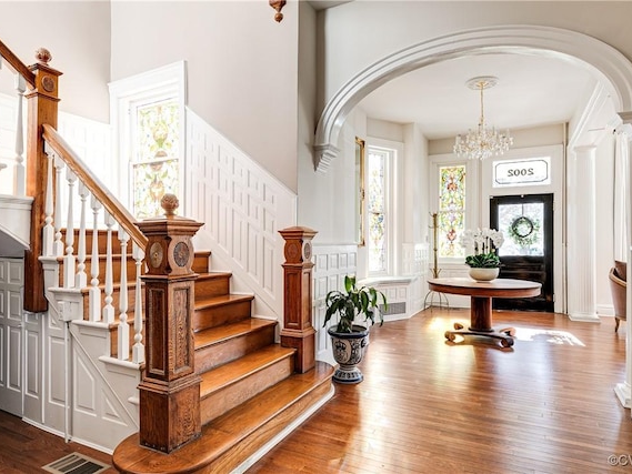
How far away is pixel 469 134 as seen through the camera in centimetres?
533

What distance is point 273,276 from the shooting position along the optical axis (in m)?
3.31

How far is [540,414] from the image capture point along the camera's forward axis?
8.80 ft

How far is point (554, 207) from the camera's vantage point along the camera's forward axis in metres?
6.47

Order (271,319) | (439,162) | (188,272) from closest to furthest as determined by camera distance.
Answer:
(188,272) < (271,319) < (439,162)

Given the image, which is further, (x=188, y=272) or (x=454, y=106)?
(x=454, y=106)

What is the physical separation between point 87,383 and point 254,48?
296 cm

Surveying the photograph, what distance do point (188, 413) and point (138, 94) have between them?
3599 mm

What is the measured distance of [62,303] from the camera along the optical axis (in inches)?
97.5

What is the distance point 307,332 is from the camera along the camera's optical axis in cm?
312

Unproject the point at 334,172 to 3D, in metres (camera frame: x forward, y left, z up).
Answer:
(4.06, -0.20, 0.68)

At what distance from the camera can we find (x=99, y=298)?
2.38m

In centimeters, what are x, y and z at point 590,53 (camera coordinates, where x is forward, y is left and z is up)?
(265, -191, 128)

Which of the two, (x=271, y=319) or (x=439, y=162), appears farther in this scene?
(x=439, y=162)

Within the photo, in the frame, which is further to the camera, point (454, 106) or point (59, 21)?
point (454, 106)

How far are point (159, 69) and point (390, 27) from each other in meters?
2.36

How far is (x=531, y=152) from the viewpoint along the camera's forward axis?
260 inches

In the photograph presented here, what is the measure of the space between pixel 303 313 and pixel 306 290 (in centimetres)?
19

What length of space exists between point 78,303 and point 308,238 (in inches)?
64.3

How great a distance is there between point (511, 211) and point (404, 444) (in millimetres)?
5684

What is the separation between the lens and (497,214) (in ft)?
22.8

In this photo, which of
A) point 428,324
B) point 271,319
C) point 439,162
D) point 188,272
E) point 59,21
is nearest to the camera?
point 188,272

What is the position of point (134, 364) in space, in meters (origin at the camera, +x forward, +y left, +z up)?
(2.17, 1.01, -0.71)
